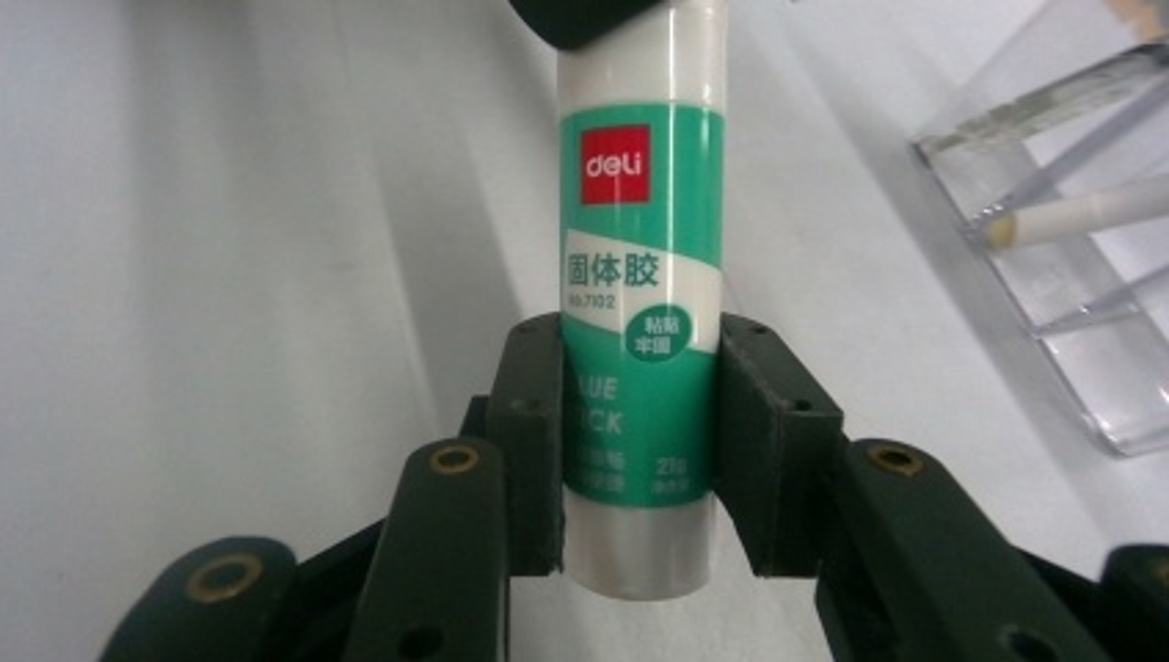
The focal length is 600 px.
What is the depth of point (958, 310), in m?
0.192
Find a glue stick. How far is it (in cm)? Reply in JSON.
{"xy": [643, 81], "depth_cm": 8.0}
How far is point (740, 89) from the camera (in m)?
0.215
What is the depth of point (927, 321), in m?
0.186
